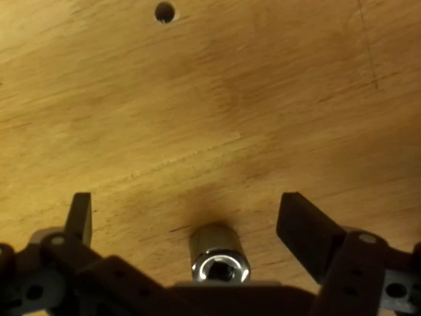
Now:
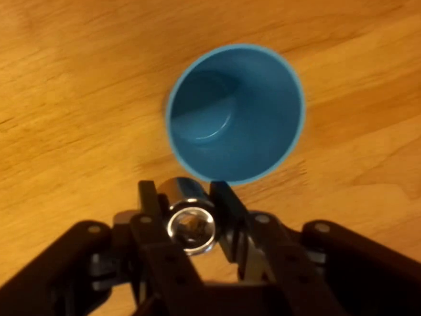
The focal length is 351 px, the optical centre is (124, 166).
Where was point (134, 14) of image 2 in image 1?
[408, 86]
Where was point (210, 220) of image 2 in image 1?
moved
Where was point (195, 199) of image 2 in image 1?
moved
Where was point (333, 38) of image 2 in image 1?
out of view
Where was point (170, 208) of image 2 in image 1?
moved
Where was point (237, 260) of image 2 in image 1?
on the gripper
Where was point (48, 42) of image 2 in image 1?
[258, 126]
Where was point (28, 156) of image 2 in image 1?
hidden
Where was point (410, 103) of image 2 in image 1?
out of view
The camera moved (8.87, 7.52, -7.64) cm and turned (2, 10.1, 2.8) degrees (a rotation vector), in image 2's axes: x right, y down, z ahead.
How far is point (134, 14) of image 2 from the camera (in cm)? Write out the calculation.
Match in image 1: (408, 86)
Lens distortion: small
Corrected for the turn = (408, 86) rotated by (-2, -10.1, -2.8) degrees = (313, 96)
Disparity in x = 313 − 134 = 179 px
Pixels from centre = 313 − 124 = 189 px
Depth = (focal length × move right − pixels from centre × move ahead) ÷ disparity = (351 × 8.87 − 189 × (-7.64)) ÷ 179 = (3113.37 − (-1443.96)) ÷ 179 = 4557.33 ÷ 179 = 25.5 cm
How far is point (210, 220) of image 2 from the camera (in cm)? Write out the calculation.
Match in image 1: it moved, so can't triangulate
Estimated depth ≈ 15.0 cm
